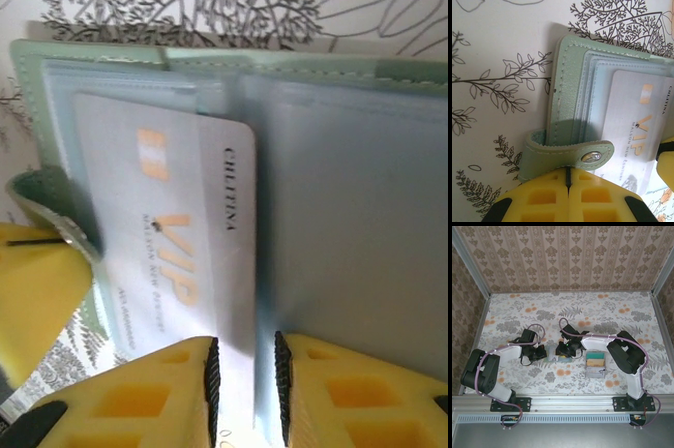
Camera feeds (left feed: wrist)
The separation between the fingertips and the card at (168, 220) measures 1.5in.
